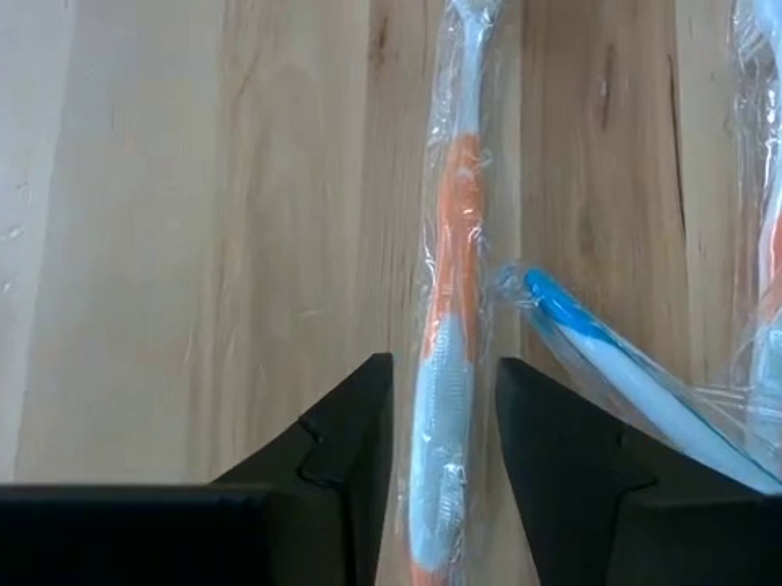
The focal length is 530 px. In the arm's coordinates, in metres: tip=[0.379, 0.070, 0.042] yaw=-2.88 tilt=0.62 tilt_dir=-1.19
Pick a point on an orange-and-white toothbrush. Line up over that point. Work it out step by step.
Orange-and-white toothbrush: pixel (442, 407)
Spot straight below the gripper: (449, 397)
Offset right in the picture ≈ -0.002 m
Offset up in the picture ≈ -0.003 m
Picture right, in the arm's axes = (cos(yaw), sin(yaw)) = (cos(-2.88), sin(-2.88)) = (-0.966, -0.259)
Picture up, in the arm's axes = (-sin(yaw), cos(yaw)) = (0.259, -0.966)
Move = offset right × picture right + offset up × picture up = -0.002 × (-0.966, -0.259) + (-0.003) × (0.259, -0.966) = (0.001, 0.003) m
Target = tip + move = (0.379, 0.070) + (0.001, 0.003) = (0.380, 0.073) m
Distance to move = √(0.001² + 0.003²) = 0.003 m
Lined up already (within 0.02 m)? 0.003 < 0.02, so yes
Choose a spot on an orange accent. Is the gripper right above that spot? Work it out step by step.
Orange accent: pixel (460, 196)
Spot straight below the gripper: (449, 397)
Offset right in the picture ≈ 0.004 m
Offset up in the picture ≈ 0.053 m
Picture right, in the arm's axes = (cos(yaw), sin(yaw)) = (cos(-2.88), sin(-2.88)) = (-0.966, -0.259)
Picture up, in the arm's axes = (-sin(yaw), cos(yaw)) = (0.259, -0.966)
Move = offset right × picture right + offset up × picture up = 0.004 × (-0.966, -0.259) + 0.053 × (0.259, -0.966) = (0.010, -0.052) m
Target = tip + move = (0.379, 0.070) + (0.010, -0.052) = (0.389, 0.018) m
Distance to move = √(0.010² + (-0.052)²) = 0.053 m
Lined up (within 0.02 m)? 0.053 ≥ 0.02, so no
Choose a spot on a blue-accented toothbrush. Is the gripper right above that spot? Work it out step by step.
Blue-accented toothbrush: pixel (587, 334)
Spot straight below the gripper: (449, 397)
Offset right in the picture ≈ 0.034 m
Offset up in the picture ≈ 0.015 m
Picture right, in the arm's axes = (cos(yaw), sin(yaw)) = (cos(-2.88), sin(-2.88)) = (-0.966, -0.259)
Picture up, in the arm's axes = (-sin(yaw), cos(yaw)) = (0.259, -0.966)
Move = offset right × picture right + offset up × picture up = 0.034 × (-0.966, -0.259) + 0.015 × (0.259, -0.966) = (-0.029, -0.023) m
Target = tip + move = (0.379, 0.070) + (-0.029, -0.023) = (0.350, 0.047) m
Distance to move = √((-0.029)² + (-0.023)²) = 0.037 m
Lined up (within 0.02 m)? 0.037 ≥ 0.02, so no
